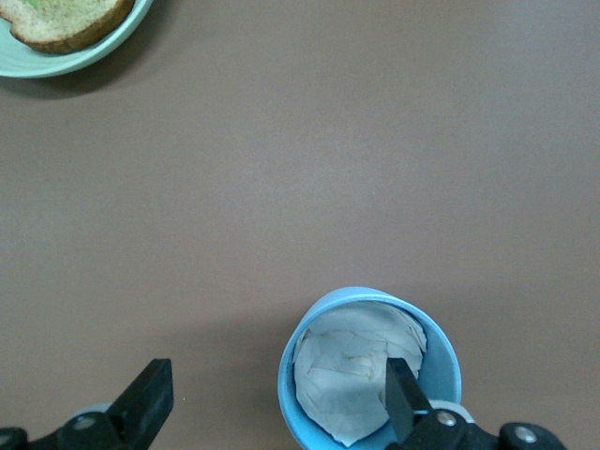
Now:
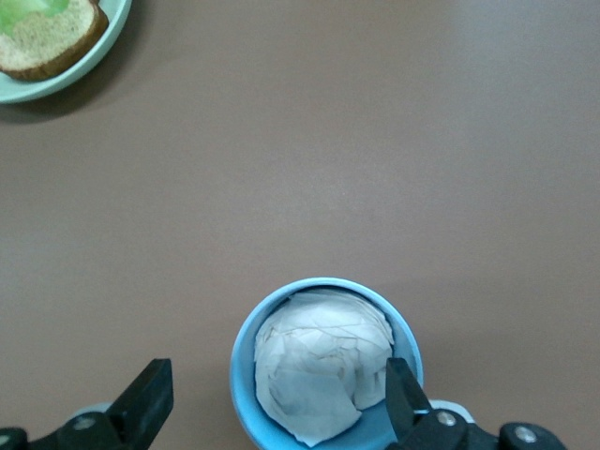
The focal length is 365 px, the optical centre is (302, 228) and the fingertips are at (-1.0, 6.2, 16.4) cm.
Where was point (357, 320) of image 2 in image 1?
[390, 325]
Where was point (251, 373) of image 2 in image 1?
[291, 373]
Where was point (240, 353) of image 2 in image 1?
[285, 354]
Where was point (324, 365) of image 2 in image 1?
[354, 365]
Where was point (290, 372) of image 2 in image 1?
[322, 371]
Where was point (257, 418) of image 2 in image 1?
[298, 418]
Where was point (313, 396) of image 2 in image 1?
[345, 395]
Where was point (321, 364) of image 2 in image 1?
[351, 364]
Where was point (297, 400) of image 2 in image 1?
[331, 400]
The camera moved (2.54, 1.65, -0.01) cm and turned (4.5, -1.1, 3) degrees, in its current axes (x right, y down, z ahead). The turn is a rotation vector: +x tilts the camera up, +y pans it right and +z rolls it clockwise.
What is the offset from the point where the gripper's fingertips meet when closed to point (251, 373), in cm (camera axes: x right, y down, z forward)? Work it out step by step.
In image 1: (291, 373)
Lens distortion: small
Corrected for the turn = (291, 373) rotated by (-4.5, 1.1, -3) degrees = (306, 407)
Disparity in x = 306 - 251 = 55 px
Pixels from centre = 306 - 302 = 4 px
Depth = (focal length * move right - pixels from centre * move ahead) / disparity = (365 * 2.54 - 4 * (-0.01)) / 55 = (927.1 - (-0.04)) / 55 = 927.14 / 55 = 16.9 cm
Right of the camera = (x - centre x) * depth / focal length = (251 - 302) * 16.9 / 365 = -2.4 cm
Down from the camera = (y - centre y) * depth / focal length = (373 - 228) * 16.9 / 365 = 6.7 cm
From the fingertips = (right, down, depth) - fingertips = (-2.4, 6.7, 16.9) - (-1.0, 6.2, 16.4) = (-1.4, 0.5, 0.5) cm
Between the fingers? yes
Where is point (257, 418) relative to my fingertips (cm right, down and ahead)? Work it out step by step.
In image 1: (298, 418)
Lens distortion: small
Corrected for the turn = (298, 418) rotated by (-4.5, 1.1, -3) degrees = (316, 456)
Disparity in x = 316 - 257 = 59 px
Pixels from centre = 316 - 302 = 14 px
Depth = (focal length * move right - pixels from centre * move ahead) / disparity = (365 * 2.54 - 14 * (-0.01)) / 59 = (927.1 - (-0.14)) / 59 = 927.24 / 59 = 15.7 cm
Right of the camera = (x - centre x) * depth / focal length = (257 - 302) * 15.7 / 365 = -1.9 cm
Down from the camera = (y - centre y) * depth / focal length = (418 - 228) * 15.7 / 365 = 8.2 cm
From the fingertips = (right, down, depth) - fingertips = (-1.9, 8.2, 15.7) - (-1.0, 6.2, 16.4) = (-0.9, 2.0, -0.7) cm
Between the fingers? no
